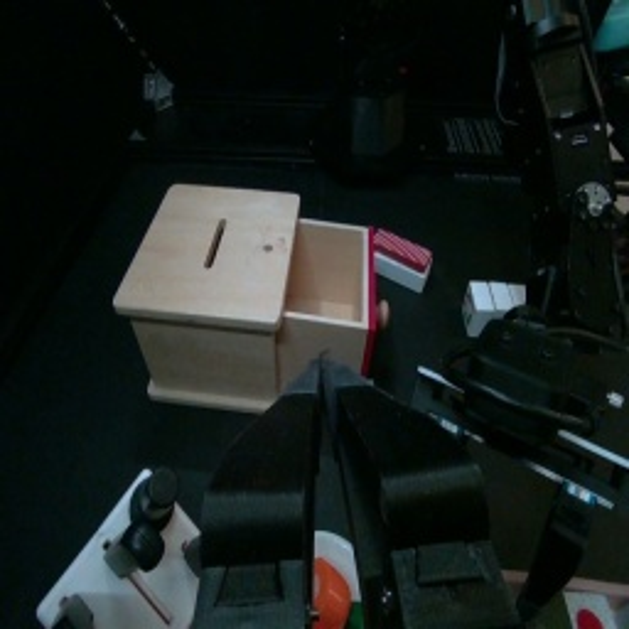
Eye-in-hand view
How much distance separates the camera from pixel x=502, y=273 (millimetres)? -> 522 mm.
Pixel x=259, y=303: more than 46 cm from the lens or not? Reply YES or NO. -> NO
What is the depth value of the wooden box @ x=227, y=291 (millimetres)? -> Somewhere near 342 mm.
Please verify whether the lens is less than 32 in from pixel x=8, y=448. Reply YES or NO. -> YES
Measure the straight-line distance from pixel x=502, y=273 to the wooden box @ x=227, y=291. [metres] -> It's about 0.379 m.
